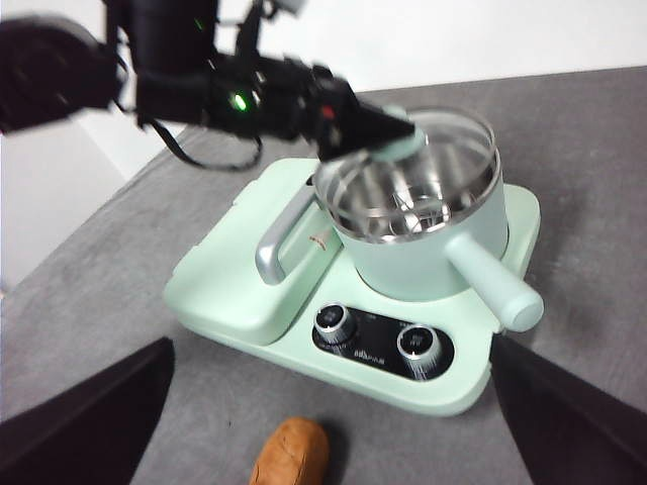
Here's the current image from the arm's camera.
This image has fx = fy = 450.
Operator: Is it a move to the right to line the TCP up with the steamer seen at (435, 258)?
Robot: Yes.
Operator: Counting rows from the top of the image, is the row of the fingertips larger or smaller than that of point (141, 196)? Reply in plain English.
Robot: The row number is larger for the fingertips.
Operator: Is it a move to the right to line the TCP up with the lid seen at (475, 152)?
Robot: Yes.
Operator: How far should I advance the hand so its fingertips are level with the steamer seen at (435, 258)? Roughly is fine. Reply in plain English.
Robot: The forward offset of the steamer seen at (435, 258) from the gripper's fingertips along the tool axis is 23 cm.
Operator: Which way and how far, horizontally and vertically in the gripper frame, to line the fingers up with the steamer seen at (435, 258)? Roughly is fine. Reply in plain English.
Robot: The sideways and vertical offset from the gripper's axis to the steamer seen at (435, 258) is 8 cm right and 7 cm down.
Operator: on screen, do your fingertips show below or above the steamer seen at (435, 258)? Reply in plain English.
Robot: The fingertips appear below the steamer seen at (435, 258) in the camera image.
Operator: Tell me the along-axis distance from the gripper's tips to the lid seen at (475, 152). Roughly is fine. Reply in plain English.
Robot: The lid seen at (475, 152) lies ahead of the gripper tips, along the gripper axis, by 29 cm.
